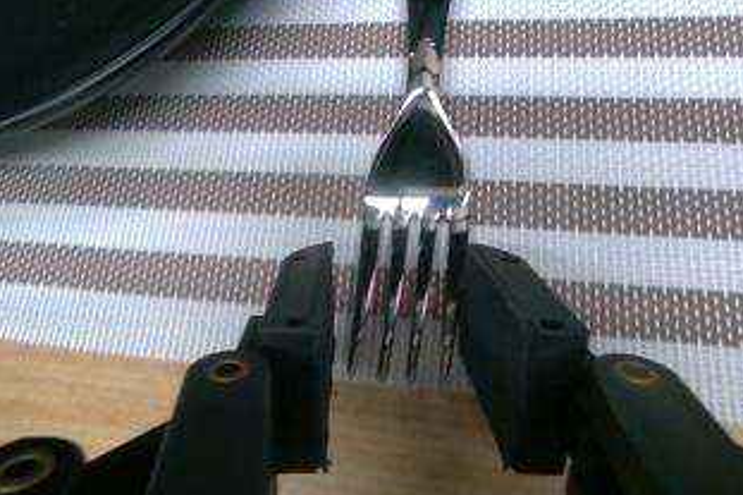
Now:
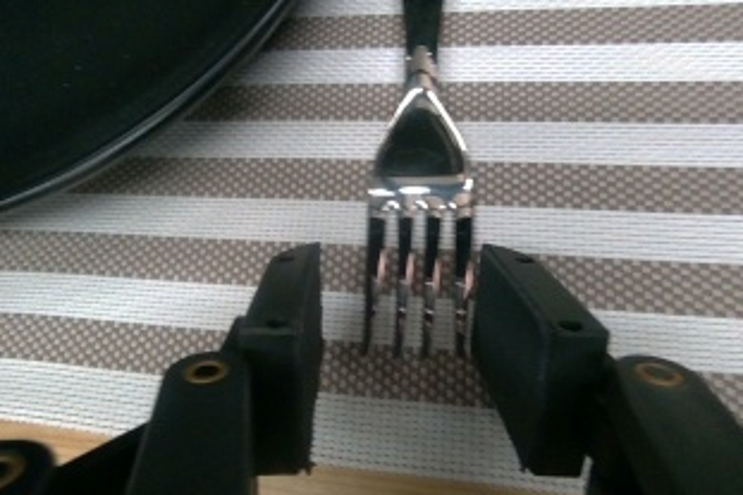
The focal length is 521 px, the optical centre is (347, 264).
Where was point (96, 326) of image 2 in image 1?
[91, 253]
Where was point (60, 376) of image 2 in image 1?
[58, 300]
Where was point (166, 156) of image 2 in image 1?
[157, 94]
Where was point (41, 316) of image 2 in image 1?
[39, 244]
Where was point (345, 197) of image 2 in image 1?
[328, 131]
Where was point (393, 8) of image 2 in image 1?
out of view
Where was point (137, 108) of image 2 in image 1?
[129, 39]
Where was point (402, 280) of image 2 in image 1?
moved
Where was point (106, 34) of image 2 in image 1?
out of view
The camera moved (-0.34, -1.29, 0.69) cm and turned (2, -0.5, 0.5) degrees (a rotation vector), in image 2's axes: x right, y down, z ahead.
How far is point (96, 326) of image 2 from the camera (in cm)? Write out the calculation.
In image 1: (91, 253)
Lens distortion: small
Corrected for the turn = (91, 253) rotated by (-2, 0.5, -0.5) degrees = (97, 273)
Shift in y = 273 - 326 = -53 px
Pixels from centre = 273 - 264 = 9 px
Depth = (focal length · move down - pixels from centre · move ahead) / shift = (521 · (-1.29) - 9 · 0.69) / (-53) = (-672.09 - 6.21) / (-53) = -678.3 / (-53) = 12.8 cm
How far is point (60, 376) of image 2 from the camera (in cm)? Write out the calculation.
In image 1: (58, 300)
Lens distortion: small
Corrected for the turn = (58, 300) rotated by (-2, 0.5, -0.5) degrees = (63, 321)
Shift in y = 321 - 376 = -55 px
Pixels from centre = 321 - 264 = 57 px
Depth = (focal length · move down - pixels from centre · move ahead) / shift = (521 · (-1.29) - 57 · 0.69) / (-55) = (-672.09 - 39.33) / (-55) = -711.42 / (-55) = 12.9 cm
